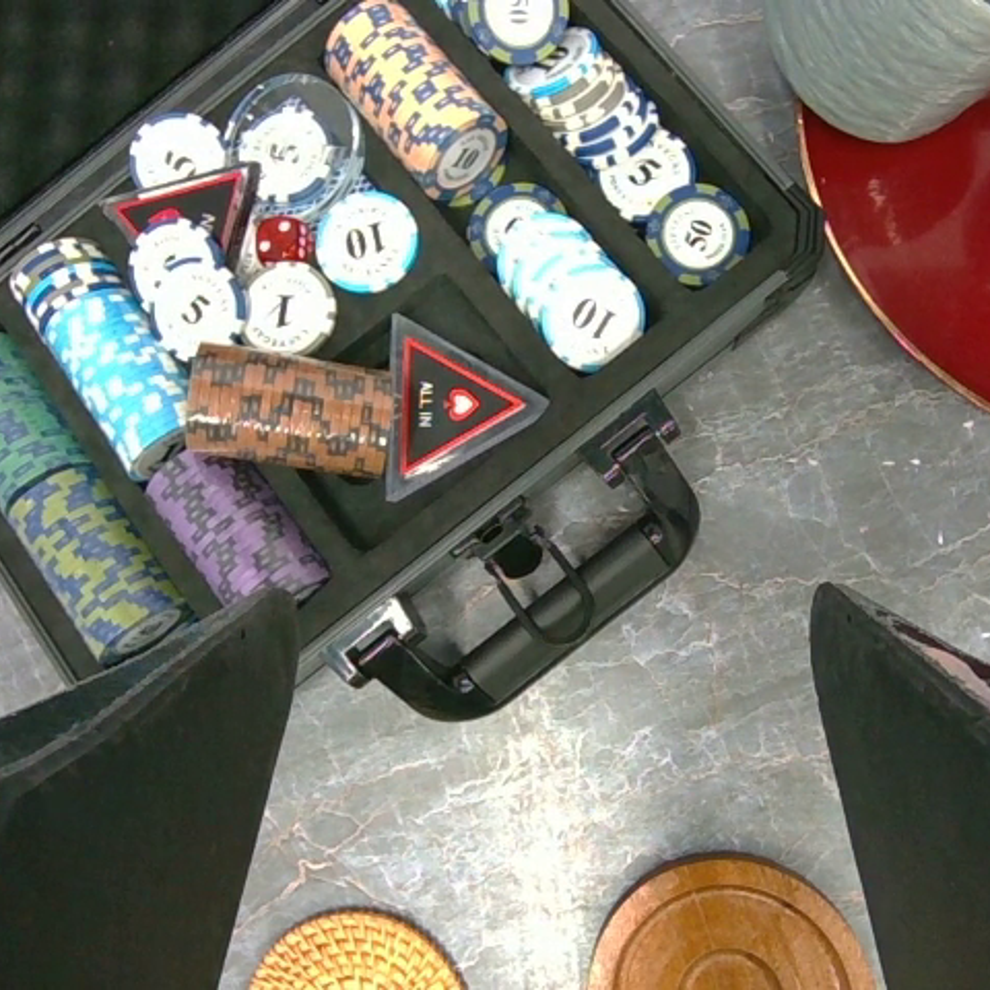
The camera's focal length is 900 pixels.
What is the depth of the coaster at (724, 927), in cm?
34.2
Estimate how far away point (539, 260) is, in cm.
33.9
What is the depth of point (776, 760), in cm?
35.2
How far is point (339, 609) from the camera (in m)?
0.326
